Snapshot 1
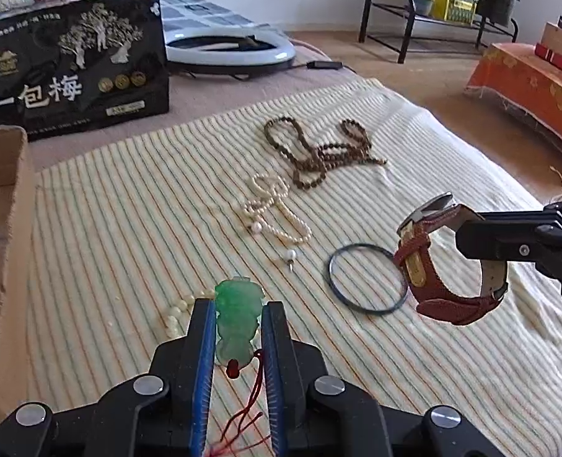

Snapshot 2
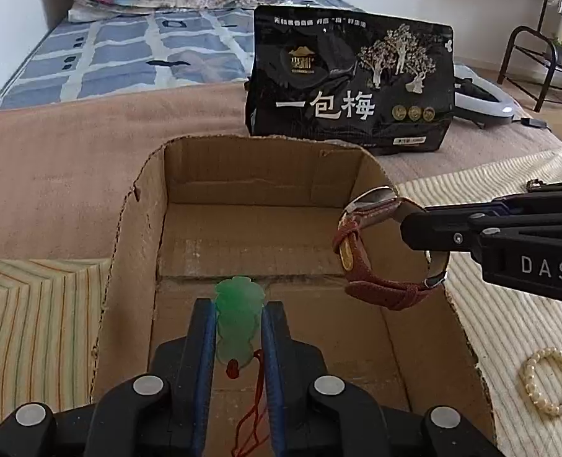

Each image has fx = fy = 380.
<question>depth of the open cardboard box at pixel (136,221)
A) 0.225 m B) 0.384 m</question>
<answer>A)</answer>
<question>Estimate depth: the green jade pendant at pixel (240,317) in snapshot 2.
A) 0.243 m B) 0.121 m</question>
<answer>B)</answer>
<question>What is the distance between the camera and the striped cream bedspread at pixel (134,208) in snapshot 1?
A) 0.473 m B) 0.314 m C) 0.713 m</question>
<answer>B)</answer>
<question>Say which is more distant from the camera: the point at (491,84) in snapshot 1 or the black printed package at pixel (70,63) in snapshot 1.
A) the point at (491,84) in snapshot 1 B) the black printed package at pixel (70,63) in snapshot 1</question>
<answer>A)</answer>
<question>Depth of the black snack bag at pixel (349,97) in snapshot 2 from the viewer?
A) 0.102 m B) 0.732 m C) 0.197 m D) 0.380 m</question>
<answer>D)</answer>
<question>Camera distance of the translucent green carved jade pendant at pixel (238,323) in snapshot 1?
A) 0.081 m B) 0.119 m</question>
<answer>B)</answer>
